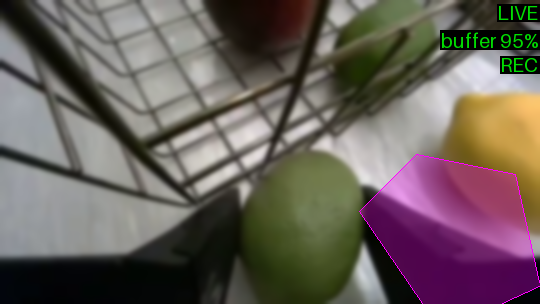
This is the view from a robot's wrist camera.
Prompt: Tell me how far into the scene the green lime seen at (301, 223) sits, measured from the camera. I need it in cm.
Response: 8.5 centimetres.

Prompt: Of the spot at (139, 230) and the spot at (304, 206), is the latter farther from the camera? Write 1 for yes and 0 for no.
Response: 0

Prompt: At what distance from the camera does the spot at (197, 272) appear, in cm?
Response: 6.2 centimetres.

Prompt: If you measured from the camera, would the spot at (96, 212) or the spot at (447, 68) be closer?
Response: The spot at (96, 212).

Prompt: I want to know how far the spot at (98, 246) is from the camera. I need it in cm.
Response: 10.7 centimetres.

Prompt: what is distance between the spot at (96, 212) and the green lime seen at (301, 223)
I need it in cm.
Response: 8.6 centimetres.

